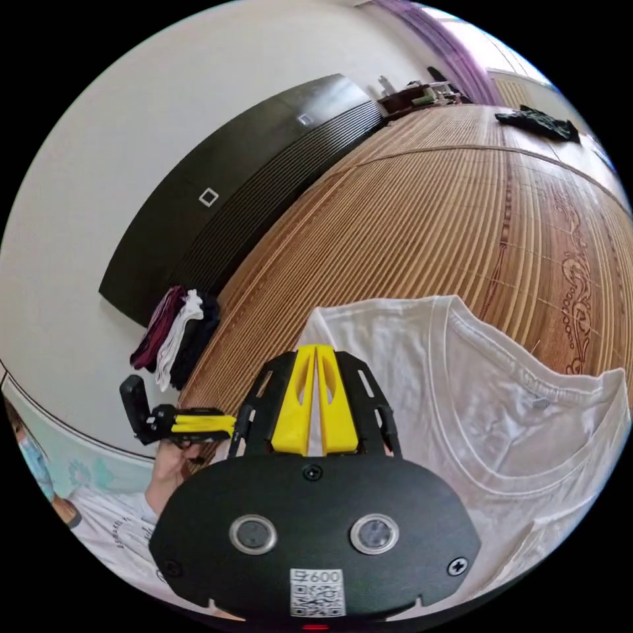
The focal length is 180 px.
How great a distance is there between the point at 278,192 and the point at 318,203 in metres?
0.659

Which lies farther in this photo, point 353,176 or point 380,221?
point 353,176

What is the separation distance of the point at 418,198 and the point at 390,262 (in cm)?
18.6

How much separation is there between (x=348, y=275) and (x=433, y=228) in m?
0.186

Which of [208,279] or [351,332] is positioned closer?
[351,332]

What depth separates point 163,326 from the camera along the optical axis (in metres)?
0.590

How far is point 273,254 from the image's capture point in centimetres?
60.1

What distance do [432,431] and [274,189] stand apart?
54.86 inches

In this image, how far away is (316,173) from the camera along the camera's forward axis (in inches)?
42.16

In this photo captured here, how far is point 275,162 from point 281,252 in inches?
36.08

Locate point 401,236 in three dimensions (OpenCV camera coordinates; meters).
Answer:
(0.159, -0.164, 0.304)

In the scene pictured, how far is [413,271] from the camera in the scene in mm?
262

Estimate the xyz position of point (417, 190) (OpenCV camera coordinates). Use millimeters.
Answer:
(229, -306, 324)

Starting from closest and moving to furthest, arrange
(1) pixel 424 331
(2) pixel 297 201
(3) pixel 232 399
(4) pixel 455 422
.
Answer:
1. (4) pixel 455 422
2. (1) pixel 424 331
3. (3) pixel 232 399
4. (2) pixel 297 201

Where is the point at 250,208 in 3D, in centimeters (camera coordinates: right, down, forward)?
(-43.1, -74.7, 102.3)

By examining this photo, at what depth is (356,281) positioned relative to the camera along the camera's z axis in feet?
1.107

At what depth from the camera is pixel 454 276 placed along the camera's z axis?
21.4 cm

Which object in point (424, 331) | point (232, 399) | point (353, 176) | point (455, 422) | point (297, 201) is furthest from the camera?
point (297, 201)

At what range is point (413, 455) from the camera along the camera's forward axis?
159 millimetres

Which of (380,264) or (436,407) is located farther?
(380,264)

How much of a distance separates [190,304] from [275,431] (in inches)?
32.00

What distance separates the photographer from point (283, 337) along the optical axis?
398mm

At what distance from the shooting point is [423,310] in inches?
8.65
